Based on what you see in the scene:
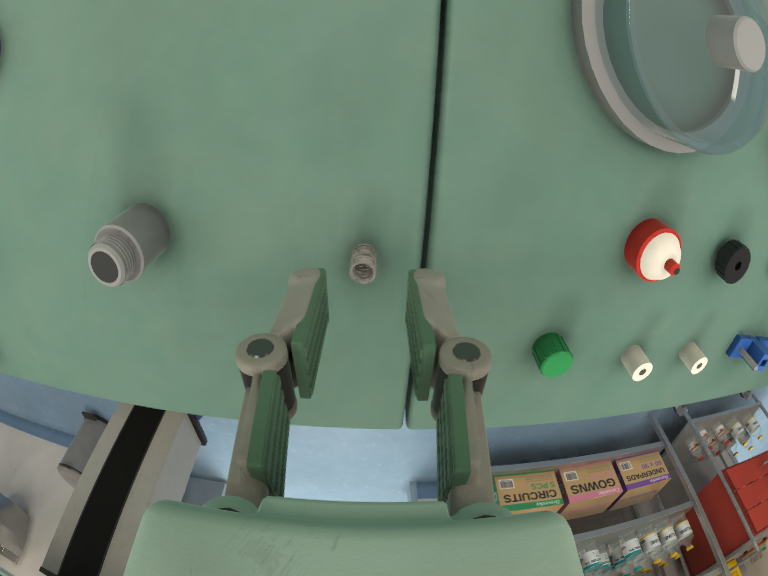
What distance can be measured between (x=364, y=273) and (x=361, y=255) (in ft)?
0.039

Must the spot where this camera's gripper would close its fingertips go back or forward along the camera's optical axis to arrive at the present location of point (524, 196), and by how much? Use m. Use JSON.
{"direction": "forward", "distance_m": 0.027}

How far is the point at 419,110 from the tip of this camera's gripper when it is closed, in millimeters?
86

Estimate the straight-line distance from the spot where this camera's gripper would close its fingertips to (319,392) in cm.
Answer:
11.3

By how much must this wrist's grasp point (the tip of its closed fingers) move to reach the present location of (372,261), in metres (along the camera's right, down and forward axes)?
(0.001, -0.022, 0.030)

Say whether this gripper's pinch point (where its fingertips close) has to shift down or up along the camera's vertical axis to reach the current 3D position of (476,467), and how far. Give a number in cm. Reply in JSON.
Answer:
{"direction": "down", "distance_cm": 2.8}

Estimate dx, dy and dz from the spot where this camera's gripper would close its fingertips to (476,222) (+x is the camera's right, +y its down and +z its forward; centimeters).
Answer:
(4.9, -4.1, 3.4)

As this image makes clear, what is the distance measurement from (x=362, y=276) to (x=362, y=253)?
0.036 ft

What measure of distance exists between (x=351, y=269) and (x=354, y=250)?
0.55 inches

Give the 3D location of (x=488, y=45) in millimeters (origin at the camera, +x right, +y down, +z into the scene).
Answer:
(42, -97, 128)

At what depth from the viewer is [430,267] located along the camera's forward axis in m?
0.183

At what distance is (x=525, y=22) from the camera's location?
0.397 ft

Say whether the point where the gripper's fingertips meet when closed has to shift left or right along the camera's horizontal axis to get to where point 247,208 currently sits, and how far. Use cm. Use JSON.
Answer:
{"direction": "left", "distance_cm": 5.6}

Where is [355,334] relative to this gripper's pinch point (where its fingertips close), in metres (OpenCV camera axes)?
(-0.009, 0.014, 0.068)

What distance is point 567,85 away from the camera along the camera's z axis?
0.134 m

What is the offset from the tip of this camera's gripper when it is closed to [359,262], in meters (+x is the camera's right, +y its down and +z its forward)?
(-0.004, -0.021, 0.025)

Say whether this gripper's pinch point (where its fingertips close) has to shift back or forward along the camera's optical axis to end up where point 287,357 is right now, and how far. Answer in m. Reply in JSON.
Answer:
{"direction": "back", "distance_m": 0.033}

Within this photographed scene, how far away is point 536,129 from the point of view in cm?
14.6

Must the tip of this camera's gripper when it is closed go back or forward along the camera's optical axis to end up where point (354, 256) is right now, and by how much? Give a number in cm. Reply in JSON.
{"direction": "forward", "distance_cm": 3.2}

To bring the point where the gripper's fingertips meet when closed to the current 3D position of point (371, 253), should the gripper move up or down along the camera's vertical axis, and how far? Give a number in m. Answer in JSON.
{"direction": "up", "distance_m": 0.026}
